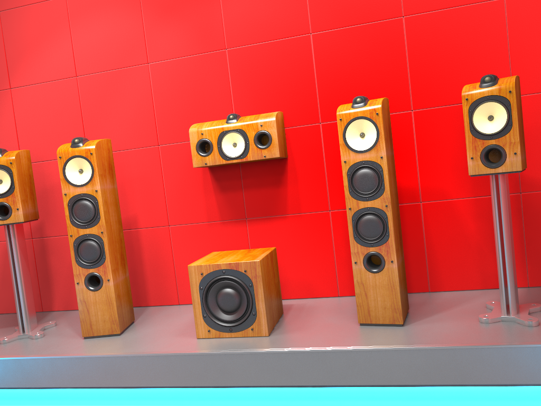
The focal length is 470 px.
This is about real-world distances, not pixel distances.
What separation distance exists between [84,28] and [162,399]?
2.24 metres

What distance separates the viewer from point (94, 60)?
293cm

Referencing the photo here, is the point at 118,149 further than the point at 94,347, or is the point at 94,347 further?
the point at 118,149

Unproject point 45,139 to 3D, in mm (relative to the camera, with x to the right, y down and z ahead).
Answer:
(-1465, -412, 3054)

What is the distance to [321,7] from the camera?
8.50 ft

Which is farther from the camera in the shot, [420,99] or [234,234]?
[234,234]

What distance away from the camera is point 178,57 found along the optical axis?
280 cm

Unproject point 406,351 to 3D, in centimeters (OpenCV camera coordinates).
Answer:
(54, 59, 186)

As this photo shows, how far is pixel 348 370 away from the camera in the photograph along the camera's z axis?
1.92 metres

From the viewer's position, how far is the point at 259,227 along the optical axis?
2.78 m

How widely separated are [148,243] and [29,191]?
74 centimetres

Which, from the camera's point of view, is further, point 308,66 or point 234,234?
point 234,234

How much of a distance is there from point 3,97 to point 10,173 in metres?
0.88

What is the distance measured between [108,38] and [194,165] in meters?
1.05

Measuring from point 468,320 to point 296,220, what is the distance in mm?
1061

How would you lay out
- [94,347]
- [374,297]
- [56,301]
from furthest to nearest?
[56,301] → [94,347] → [374,297]

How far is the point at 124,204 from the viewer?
117 inches

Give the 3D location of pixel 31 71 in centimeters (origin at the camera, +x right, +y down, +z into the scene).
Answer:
(-155, -85, 304)

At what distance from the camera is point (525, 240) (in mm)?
2456

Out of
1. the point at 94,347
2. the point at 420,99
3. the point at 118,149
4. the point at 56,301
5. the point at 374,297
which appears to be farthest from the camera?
the point at 56,301

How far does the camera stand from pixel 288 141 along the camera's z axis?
106 inches

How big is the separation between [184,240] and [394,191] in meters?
1.35

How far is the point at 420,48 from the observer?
98.2 inches
